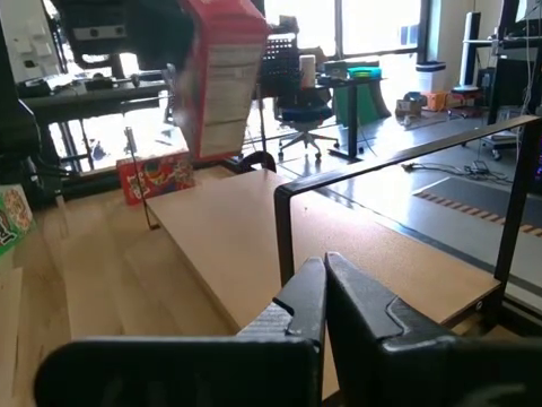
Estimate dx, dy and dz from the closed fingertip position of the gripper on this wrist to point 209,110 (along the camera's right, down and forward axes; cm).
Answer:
(-6.0, -8.6, 15.8)

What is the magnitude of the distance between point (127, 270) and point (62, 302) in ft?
0.241

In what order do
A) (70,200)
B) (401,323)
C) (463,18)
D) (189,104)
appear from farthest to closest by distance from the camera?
(463,18) > (70,200) > (189,104) > (401,323)

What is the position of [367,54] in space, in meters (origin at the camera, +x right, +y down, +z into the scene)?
(1.299, -1.994, 4.825)

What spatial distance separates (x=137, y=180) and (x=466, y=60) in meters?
5.345

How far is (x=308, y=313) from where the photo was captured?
2.63 inches

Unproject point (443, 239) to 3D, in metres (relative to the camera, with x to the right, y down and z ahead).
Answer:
(0.889, 0.183, 1.831)

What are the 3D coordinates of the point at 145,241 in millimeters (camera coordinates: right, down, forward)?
(-173, 52, 512)

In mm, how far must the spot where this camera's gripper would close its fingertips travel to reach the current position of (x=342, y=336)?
32

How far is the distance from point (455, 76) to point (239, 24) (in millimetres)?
5814

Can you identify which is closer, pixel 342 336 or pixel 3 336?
pixel 342 336

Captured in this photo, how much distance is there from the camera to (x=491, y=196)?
2273mm

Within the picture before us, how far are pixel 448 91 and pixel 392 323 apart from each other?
595.3 cm

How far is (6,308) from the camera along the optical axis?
1.305 ft

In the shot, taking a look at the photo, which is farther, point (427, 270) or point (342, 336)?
point (427, 270)

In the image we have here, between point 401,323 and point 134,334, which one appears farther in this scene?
point 134,334

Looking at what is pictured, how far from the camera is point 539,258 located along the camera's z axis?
1.759 m

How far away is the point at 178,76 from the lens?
0.930ft

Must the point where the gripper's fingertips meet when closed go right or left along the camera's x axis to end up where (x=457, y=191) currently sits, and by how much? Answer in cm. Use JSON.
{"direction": "right", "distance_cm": 123.8}

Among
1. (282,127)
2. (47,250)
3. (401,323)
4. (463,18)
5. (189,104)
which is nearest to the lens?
(401,323)

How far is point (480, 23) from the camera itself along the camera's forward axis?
450.9 cm

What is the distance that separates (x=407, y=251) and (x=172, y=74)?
0.864ft

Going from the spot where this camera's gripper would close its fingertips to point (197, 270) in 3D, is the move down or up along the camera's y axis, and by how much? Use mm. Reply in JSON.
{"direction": "down", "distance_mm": 46}

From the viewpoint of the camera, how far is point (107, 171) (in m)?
0.748

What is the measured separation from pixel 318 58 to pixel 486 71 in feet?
9.801

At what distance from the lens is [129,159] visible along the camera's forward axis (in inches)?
24.44

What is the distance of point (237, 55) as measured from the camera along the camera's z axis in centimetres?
24.0
